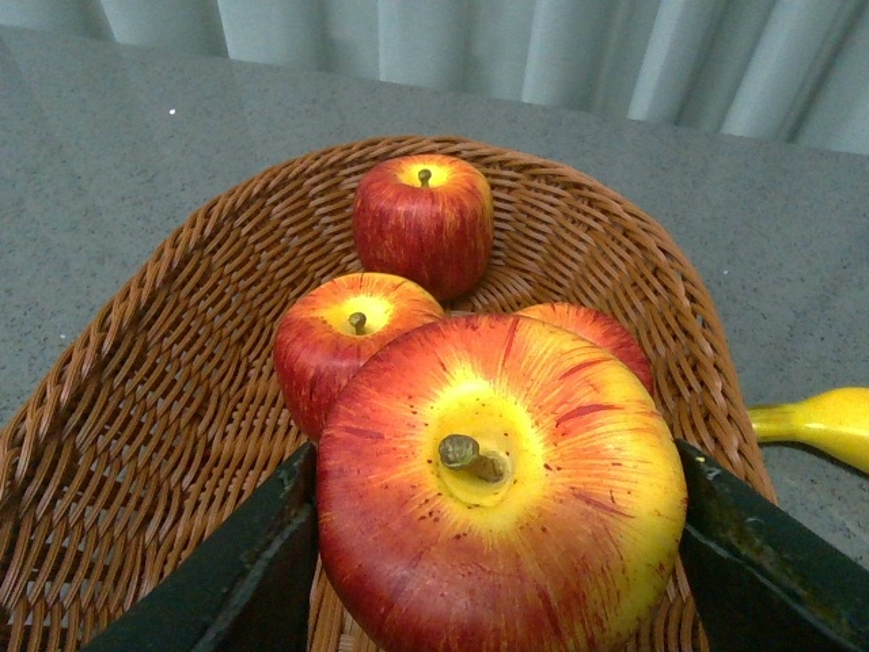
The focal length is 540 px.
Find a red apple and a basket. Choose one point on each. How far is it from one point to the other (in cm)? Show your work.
Red apple: pixel (333, 329), depth ≈ 19.6 cm
Basket: pixel (155, 424), depth ≈ 21.5 cm
Difference in the image plane ≈ 8.4 cm
Depth difference = 21.5 - 19.6 = 1.9 cm
Straight-line distance = √(difference in the image plane² + depth difference²) = √(8.4² + 1.9²) = 8.6 cm
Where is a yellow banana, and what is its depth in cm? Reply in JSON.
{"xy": [828, 421], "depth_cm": 23.7}
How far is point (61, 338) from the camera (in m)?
0.285
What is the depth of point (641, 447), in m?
0.082
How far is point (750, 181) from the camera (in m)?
0.428
